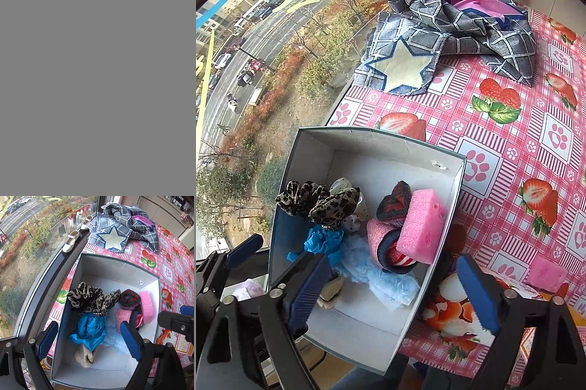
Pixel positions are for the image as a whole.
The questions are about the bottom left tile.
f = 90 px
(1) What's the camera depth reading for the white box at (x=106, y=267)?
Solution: 22.2 centimeters
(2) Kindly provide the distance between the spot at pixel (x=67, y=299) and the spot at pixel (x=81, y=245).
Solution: 73.5 centimeters
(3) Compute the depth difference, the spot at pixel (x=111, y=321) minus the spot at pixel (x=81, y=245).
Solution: -52.5 centimeters
